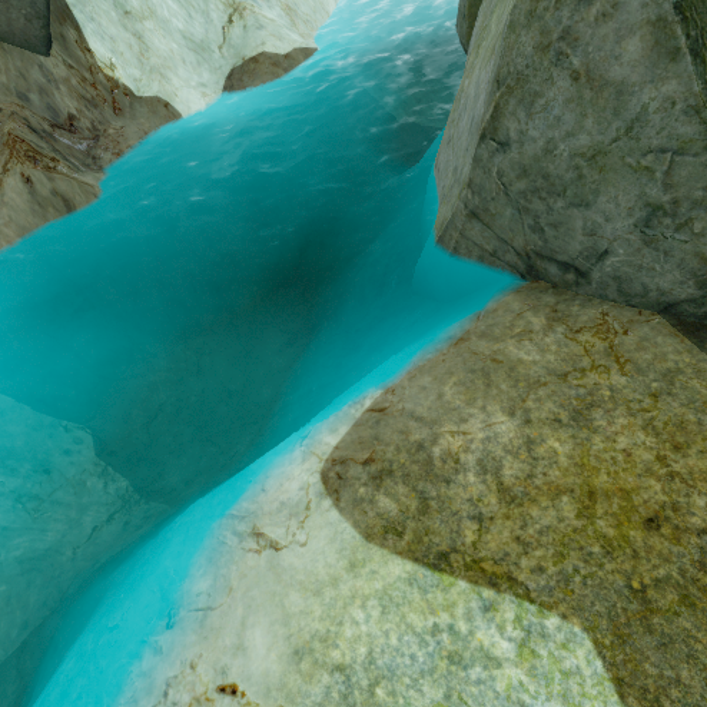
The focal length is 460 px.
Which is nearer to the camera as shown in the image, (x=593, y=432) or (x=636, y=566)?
(x=636, y=566)

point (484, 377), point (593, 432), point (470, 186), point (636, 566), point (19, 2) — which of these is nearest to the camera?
point (636, 566)

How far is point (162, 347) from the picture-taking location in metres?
14.8

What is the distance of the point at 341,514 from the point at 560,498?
266 cm

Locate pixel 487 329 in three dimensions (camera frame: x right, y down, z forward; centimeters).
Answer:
(217, -40, 769)

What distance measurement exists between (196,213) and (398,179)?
734 cm

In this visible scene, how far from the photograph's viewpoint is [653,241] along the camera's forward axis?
21.7ft

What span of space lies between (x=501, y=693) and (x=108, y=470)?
38.0 ft

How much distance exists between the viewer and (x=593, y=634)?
482cm

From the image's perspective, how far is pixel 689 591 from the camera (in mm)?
4964

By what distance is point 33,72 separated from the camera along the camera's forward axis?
1339 cm

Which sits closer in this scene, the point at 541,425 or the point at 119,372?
the point at 541,425

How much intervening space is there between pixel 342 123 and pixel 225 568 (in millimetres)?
18398

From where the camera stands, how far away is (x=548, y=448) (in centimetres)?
611

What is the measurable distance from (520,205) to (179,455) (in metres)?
11.0

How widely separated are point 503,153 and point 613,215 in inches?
71.3

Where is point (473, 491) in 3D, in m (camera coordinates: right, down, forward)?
(1.47, 1.71, 5.87)

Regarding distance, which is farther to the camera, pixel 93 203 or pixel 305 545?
pixel 93 203

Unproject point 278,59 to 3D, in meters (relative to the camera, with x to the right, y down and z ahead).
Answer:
(-2.97, -11.48, 17.43)

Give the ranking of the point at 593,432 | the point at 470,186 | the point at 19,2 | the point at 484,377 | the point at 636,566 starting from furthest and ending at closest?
the point at 19,2, the point at 470,186, the point at 484,377, the point at 593,432, the point at 636,566

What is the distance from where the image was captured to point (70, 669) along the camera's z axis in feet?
19.9

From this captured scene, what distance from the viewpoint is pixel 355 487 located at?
20.2ft

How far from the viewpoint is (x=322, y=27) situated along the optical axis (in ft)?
68.7
